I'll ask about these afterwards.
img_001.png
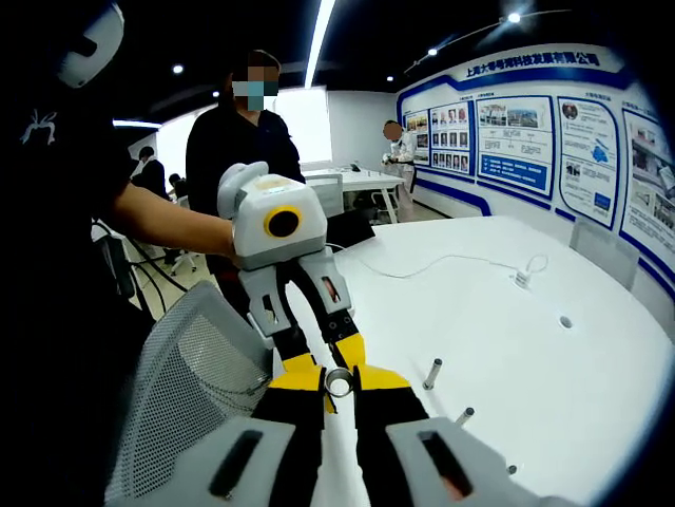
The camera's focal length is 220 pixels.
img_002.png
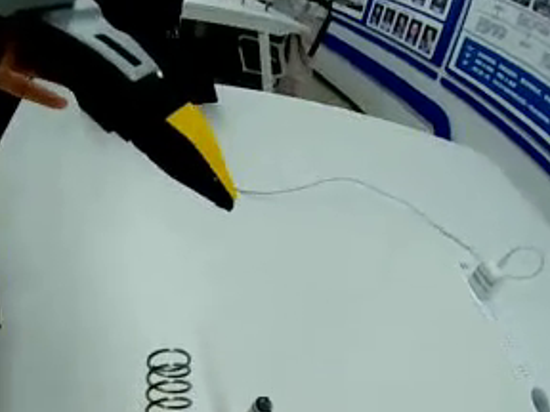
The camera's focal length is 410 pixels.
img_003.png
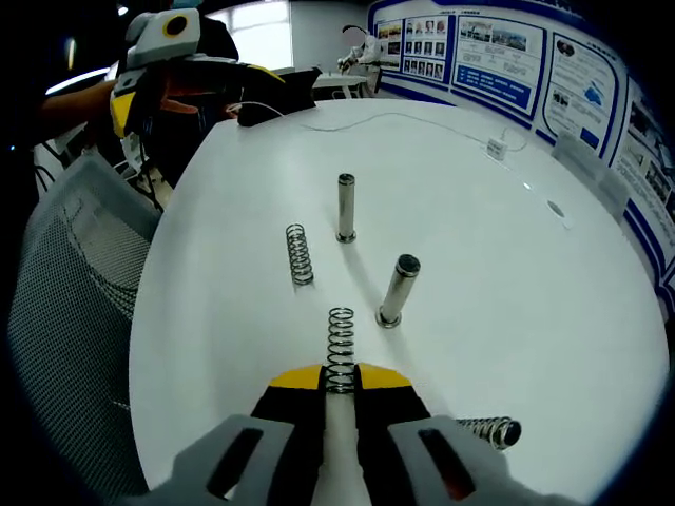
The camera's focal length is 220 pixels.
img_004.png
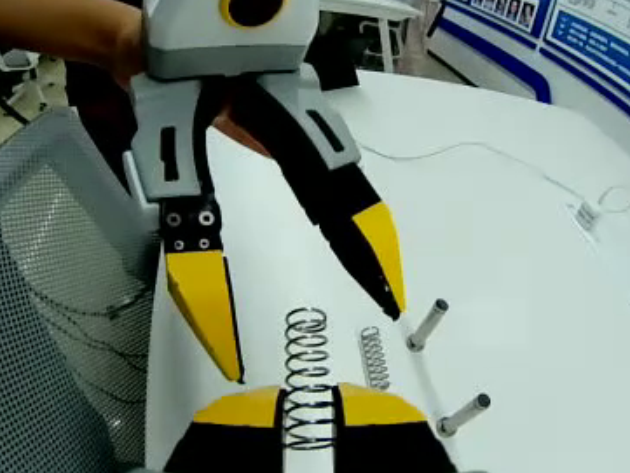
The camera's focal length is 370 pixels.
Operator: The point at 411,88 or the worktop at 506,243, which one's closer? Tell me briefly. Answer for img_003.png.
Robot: The nearer one is the worktop at 506,243.
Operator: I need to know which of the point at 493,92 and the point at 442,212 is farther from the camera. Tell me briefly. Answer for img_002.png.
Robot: It would be the point at 493,92.
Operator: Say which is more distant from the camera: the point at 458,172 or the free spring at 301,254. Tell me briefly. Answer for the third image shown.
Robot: The point at 458,172 sits farther back.
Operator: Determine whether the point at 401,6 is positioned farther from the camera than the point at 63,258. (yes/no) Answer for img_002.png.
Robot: yes
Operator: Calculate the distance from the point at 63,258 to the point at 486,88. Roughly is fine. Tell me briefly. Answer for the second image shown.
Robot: 2.7 meters
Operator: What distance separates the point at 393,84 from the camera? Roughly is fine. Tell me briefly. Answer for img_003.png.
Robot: The camera is 2.8 meters from the point at 393,84.
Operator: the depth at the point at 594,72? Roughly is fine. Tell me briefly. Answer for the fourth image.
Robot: Somewhere near 1.8 meters.
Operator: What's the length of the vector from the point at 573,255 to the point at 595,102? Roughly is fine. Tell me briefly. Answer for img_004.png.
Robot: roughly 2.3 meters
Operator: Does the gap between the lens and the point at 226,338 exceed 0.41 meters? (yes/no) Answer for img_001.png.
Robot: no
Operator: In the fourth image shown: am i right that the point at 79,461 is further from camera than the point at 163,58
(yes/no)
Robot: yes
